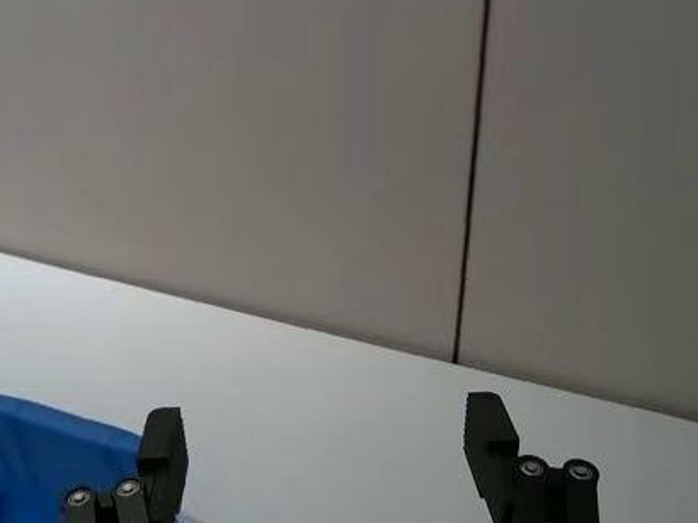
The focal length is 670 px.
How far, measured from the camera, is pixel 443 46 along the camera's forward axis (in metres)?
0.443

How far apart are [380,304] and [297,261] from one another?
0.264 ft

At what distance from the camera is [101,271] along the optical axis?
67.9 centimetres

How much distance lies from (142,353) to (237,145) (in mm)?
197

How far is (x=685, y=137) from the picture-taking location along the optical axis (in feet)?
1.367

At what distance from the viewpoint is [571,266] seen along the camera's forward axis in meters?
0.487

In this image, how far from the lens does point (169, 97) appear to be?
0.544m

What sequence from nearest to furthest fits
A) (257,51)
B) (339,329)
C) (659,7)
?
(659,7), (257,51), (339,329)

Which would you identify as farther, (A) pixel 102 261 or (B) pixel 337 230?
(A) pixel 102 261

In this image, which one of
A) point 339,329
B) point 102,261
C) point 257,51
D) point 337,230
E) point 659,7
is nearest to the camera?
point 659,7

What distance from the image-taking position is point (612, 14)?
0.398 meters

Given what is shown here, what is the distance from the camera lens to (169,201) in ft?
1.967

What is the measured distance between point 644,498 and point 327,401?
0.740 ft

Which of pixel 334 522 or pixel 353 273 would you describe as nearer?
pixel 334 522

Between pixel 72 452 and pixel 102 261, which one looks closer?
pixel 72 452

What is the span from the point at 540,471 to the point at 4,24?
600mm

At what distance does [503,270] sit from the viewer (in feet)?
1.670

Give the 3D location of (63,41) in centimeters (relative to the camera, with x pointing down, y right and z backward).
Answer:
(-18.8, -24.4, -55.5)

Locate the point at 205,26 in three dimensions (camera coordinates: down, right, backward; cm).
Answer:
(-17.8, -10.9, -49.9)

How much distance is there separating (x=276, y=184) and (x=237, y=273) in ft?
0.352

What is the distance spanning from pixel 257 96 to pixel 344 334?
221 millimetres

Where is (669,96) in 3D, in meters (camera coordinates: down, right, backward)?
(-0.098, 0.190, -0.408)

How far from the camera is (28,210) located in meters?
0.678
